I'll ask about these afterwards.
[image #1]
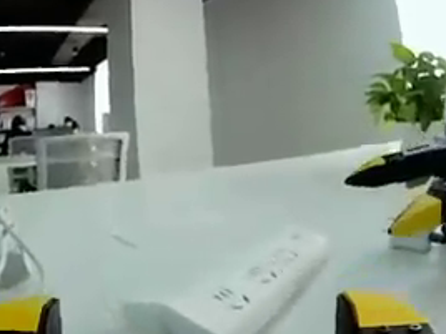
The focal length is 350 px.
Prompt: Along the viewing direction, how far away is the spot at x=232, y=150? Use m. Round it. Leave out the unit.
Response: 3.7

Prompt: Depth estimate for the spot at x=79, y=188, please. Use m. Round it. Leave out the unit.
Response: 0.9

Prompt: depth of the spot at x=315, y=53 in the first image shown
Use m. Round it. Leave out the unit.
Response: 2.8

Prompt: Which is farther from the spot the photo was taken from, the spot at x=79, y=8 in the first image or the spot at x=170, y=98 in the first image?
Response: spot at x=79, y=8 in the first image

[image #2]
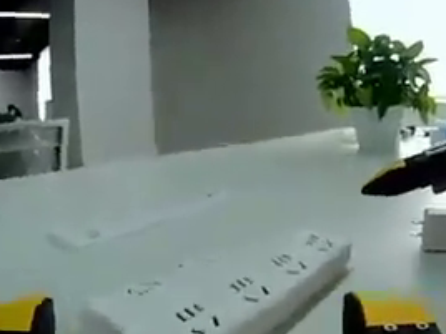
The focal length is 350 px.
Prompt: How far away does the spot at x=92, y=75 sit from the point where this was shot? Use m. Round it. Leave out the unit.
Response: 2.5

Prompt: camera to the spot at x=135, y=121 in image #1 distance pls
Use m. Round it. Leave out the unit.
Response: 2.6

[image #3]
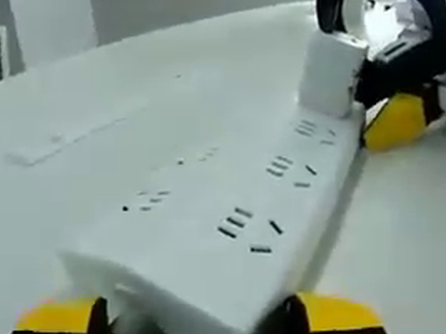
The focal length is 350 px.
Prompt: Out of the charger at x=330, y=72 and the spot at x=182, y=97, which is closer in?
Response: charger at x=330, y=72

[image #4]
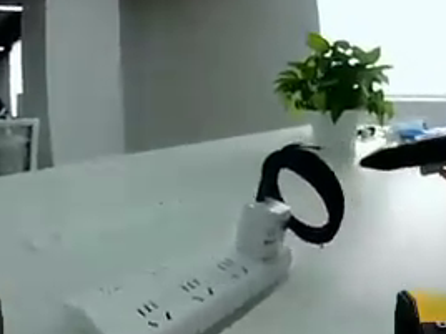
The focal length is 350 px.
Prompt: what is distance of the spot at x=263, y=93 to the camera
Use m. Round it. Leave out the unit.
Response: 2.7

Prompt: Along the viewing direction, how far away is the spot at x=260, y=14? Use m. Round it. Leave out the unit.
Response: 2.6

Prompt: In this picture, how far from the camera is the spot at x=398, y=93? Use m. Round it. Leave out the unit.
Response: 2.2

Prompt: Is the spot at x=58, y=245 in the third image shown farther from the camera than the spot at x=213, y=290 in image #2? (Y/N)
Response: N

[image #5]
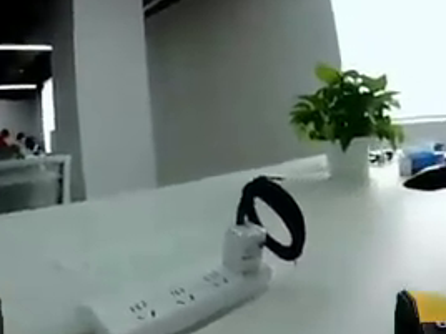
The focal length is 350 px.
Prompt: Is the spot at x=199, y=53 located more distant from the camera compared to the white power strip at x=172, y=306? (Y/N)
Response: Y

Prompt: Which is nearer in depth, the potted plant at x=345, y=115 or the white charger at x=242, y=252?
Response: white charger

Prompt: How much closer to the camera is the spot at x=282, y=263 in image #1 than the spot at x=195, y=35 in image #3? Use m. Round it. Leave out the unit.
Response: 0.5

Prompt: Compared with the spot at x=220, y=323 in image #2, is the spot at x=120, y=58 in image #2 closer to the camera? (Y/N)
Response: N

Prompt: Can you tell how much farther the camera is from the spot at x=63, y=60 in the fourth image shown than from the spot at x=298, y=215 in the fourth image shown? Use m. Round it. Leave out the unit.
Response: 2.0

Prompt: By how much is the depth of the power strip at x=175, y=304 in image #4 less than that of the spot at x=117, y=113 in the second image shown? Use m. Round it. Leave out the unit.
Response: 2.4

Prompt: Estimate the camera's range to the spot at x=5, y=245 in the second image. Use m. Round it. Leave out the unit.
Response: 0.4

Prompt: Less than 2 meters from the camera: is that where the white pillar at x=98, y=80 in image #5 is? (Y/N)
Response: N

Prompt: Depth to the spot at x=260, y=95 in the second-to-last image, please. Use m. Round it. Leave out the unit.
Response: 2.7

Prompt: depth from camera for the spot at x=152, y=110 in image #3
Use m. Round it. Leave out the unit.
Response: 0.3

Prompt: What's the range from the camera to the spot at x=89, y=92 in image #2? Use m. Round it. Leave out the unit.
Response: 2.5

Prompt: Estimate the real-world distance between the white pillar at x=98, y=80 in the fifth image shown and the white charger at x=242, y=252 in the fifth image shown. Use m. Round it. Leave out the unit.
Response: 2.8

